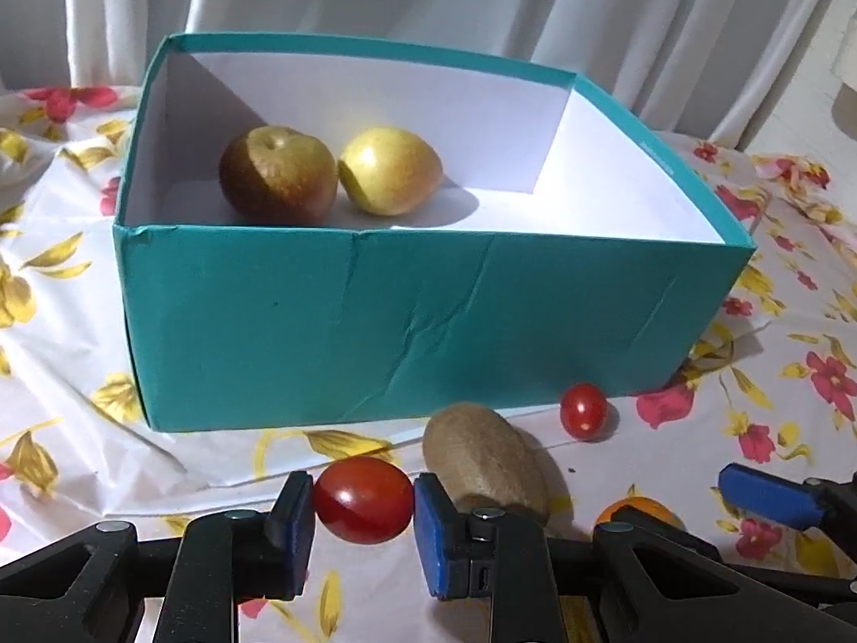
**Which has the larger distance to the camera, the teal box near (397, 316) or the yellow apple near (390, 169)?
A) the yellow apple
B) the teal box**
A) the yellow apple

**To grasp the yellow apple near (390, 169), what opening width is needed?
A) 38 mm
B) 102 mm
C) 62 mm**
C) 62 mm

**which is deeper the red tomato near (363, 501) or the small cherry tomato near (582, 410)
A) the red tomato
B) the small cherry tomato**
B) the small cherry tomato

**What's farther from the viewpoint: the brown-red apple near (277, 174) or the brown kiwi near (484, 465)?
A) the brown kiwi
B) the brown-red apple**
B) the brown-red apple

